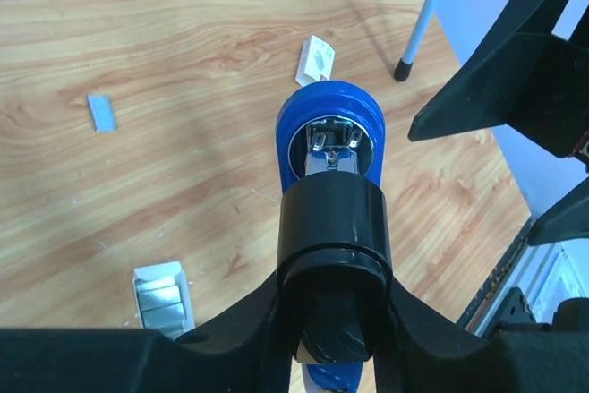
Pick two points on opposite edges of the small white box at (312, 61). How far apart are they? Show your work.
Actual size ≈ 3.5 cm
Endpoints: (300, 59), (332, 66)
Size in pixels = √((332 − 300)² + (66 − 59)²) = 33 px
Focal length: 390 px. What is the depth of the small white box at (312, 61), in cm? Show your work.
Distance from the camera = focal length × actual size ÷ size in pixels = 390 × 3.5 ÷ 33 = 41.4 cm
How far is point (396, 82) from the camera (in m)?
0.502
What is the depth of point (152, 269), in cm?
25.4
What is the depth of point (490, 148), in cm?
62.2
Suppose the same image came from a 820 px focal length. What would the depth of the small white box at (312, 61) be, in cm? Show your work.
Distance from the camera = focal length × actual size ÷ size in pixels = 820 × 3.5 ÷ 33 = 87.0 cm
